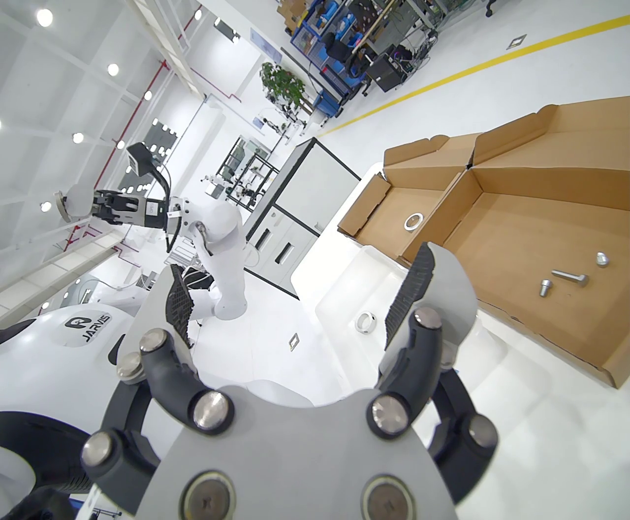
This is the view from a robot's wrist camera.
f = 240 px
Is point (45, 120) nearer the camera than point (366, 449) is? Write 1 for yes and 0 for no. 0
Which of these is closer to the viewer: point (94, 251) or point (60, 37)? The closer one is point (60, 37).
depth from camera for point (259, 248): The camera is 117.0 centimetres from point (259, 248).
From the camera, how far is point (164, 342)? Somewhere near 7.7 centimetres.
